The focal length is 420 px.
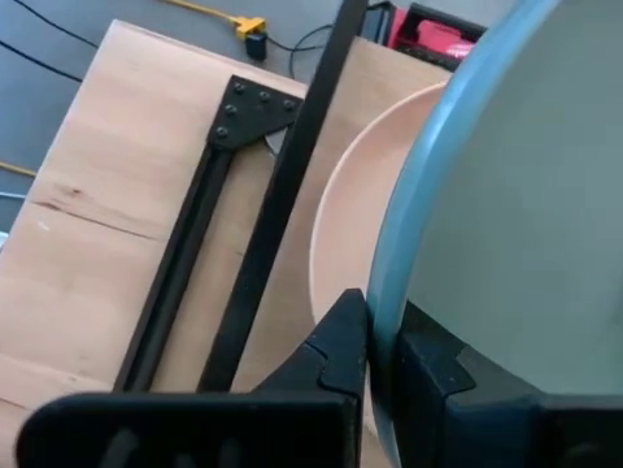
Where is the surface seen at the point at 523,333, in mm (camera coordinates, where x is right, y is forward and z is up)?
(77, 147, -36)

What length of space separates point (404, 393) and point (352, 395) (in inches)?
0.98

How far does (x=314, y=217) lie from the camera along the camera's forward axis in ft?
0.647

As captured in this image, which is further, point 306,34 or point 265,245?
point 306,34

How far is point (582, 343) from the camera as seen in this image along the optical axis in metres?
0.164

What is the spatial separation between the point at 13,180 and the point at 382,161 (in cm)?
122.2

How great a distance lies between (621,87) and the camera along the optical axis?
12.5 cm

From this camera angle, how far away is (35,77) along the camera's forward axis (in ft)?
3.953

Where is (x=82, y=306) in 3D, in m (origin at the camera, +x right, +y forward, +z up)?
(-0.167, 0.317, -0.053)

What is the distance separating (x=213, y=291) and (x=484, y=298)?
0.234 meters

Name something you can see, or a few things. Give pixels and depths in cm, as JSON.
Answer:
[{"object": "tan plate", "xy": [349, 222], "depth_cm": 19.9}]

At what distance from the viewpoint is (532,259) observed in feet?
0.454

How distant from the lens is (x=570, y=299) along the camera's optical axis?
0.156 meters

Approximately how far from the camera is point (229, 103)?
33.4cm

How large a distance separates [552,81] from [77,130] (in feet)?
1.132

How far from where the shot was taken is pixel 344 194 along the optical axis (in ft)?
0.661

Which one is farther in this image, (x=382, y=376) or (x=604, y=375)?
(x=604, y=375)

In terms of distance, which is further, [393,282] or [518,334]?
[518,334]
